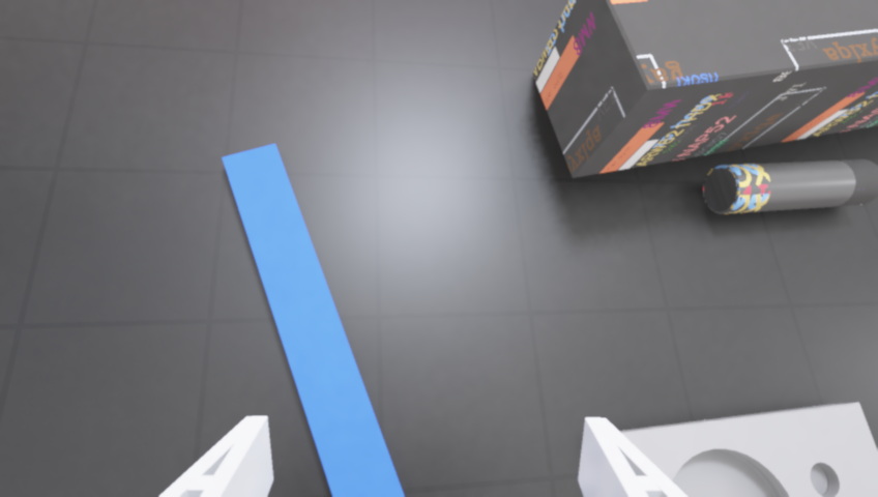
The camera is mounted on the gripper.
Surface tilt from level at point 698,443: 0 deg
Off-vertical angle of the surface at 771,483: 2 deg
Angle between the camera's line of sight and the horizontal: 68 deg
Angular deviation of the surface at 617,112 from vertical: 0 deg
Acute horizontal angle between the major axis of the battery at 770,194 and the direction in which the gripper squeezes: 8 deg
